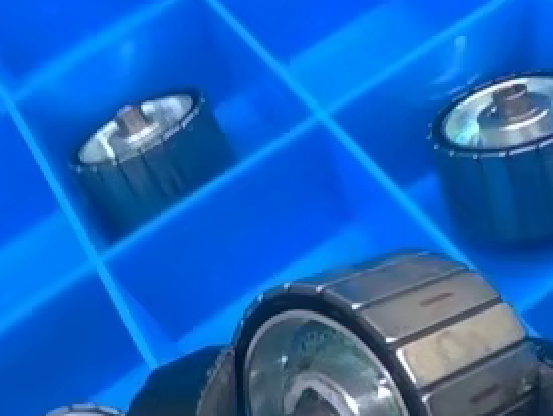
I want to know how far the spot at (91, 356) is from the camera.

Maybe 15.1cm.

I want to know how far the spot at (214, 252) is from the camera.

Maybe 15.5cm.

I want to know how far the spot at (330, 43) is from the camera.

Maybe 20.5cm.

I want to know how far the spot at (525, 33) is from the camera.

Maybe 16.2cm.

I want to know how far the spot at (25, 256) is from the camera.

Maybe 19.1cm.

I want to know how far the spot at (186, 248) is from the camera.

Maybe 15.1cm.

